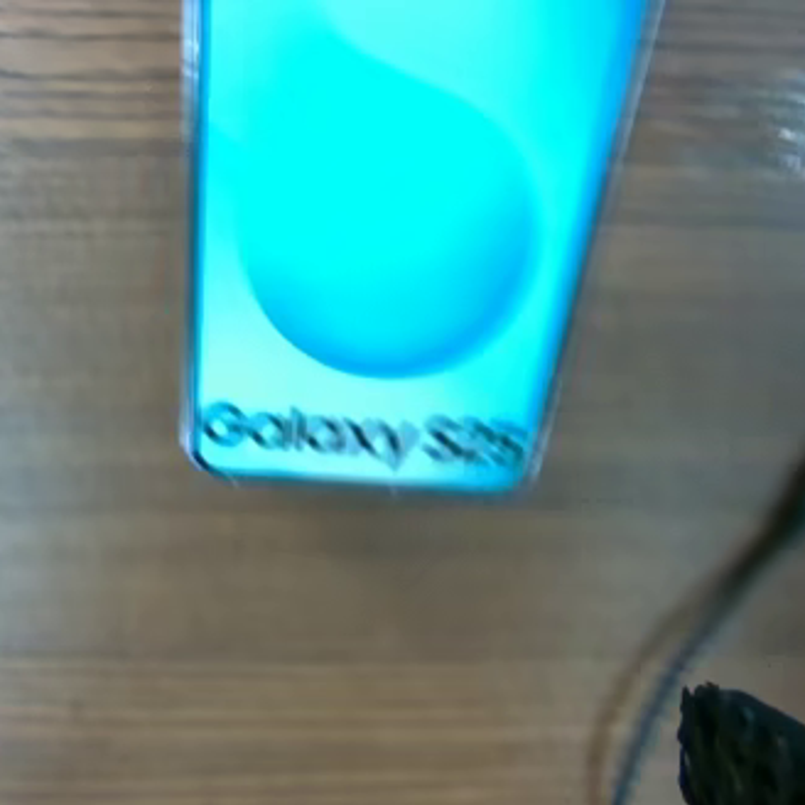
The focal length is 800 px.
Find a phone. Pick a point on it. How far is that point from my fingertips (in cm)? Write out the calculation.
Where the fingertips would meet: at (320, 725), depth ≈ 9.5 cm
Phone: at (411, 121), depth ≈ 13.0 cm
Ahead = object depth − fingertip depth = 13.0 − 9.5 = 3.5 cm
Right of the fingertips ≈ 1.5 cm
Down from the fingertips ≈ -8.7 cm
Straight-line distance = √(ahead² + right² + down²) = √(3.5² + 1.5² + (-8.7)²) = 9.5 cm
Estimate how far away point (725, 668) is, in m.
0.21
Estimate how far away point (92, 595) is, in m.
0.19
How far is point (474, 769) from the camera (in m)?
0.22
